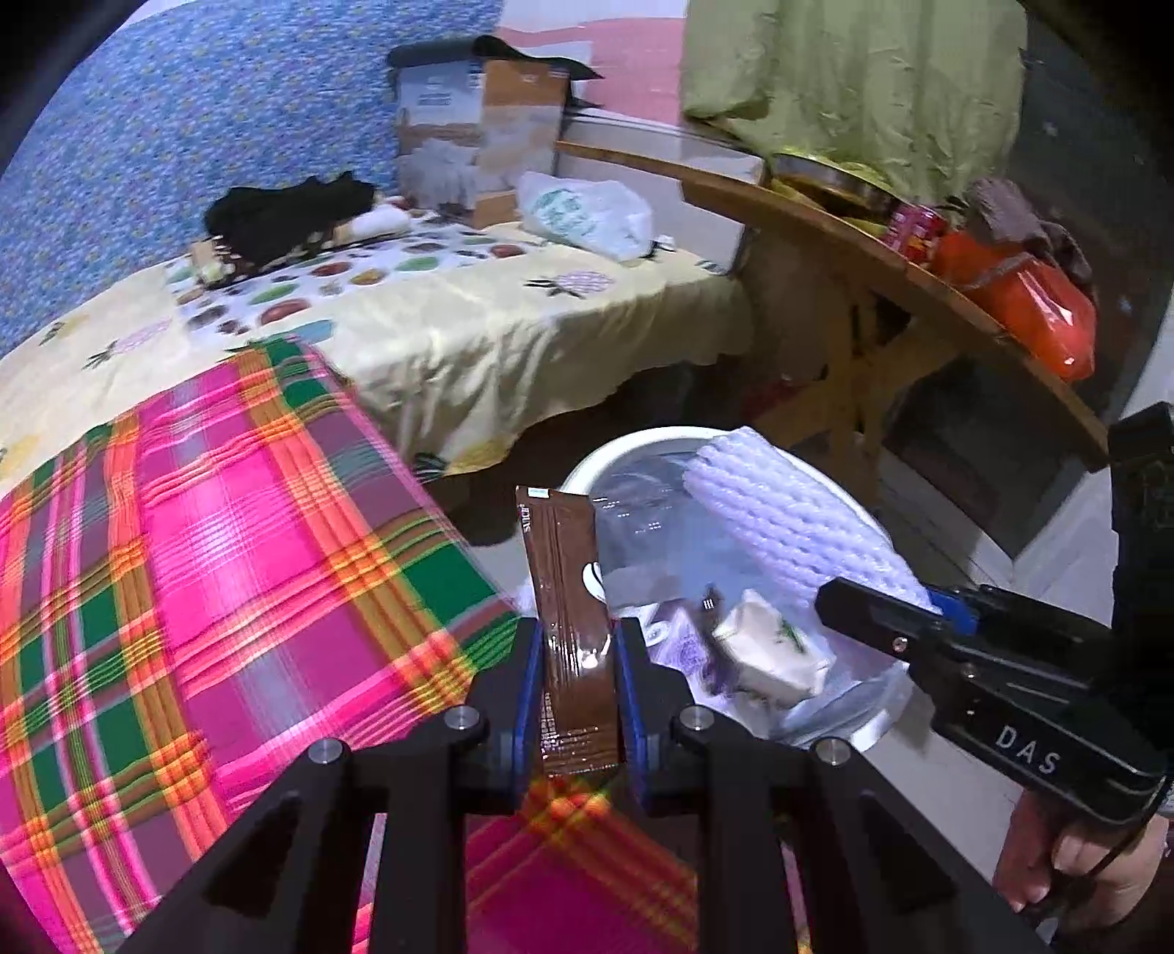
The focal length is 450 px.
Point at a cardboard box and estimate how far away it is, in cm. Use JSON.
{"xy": [478, 140], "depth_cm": 78.4}
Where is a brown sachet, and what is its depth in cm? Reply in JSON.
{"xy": [567, 617], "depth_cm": 11.9}
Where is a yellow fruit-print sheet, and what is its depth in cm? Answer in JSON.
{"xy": [470, 331], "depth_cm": 55.4}
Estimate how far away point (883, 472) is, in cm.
103.5
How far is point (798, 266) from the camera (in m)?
0.852
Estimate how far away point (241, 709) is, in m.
0.137
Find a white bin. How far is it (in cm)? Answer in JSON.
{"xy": [877, 723], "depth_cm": 17.6}
